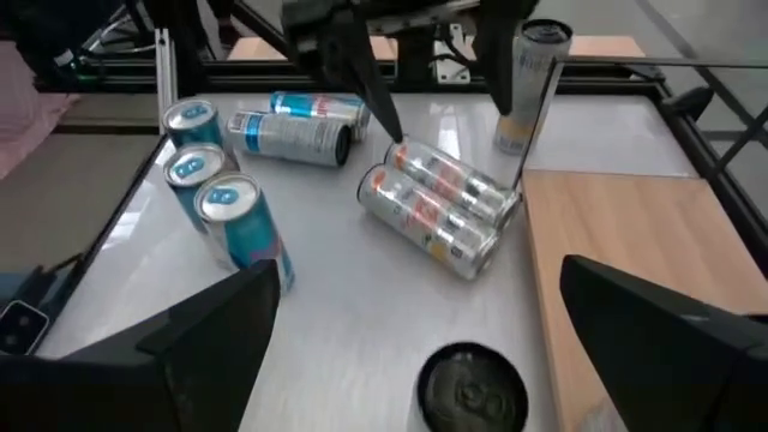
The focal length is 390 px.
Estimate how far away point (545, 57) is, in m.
0.41
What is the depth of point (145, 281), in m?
0.42
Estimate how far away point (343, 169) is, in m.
0.51
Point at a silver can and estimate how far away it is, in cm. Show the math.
Location: (273, 136)
Edge pixels: (286, 158), (291, 116)
Size in pixels = √((291 - 286)² + (158 - 116)²) = 42 px
Actual size ≈ 5.3 cm
Distance from the camera = focal length · actual size / size in pixels = 390 · 5.3 / 42 = 49.2 cm
